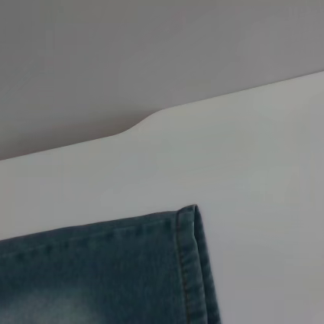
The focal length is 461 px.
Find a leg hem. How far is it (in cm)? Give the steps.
Location: (189, 262)
Opposite edges: (180, 267), (210, 264)
Span in the image = √((210 - 180)² + (267 - 264)²) = 30 px
Actual span ≈ 2.5 cm
Depth = focal length × actual span / span in the image = 461 × 2.5 / 30 = 38.4 cm
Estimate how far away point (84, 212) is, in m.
0.459
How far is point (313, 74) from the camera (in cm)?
47.5
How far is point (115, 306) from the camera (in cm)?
37.8
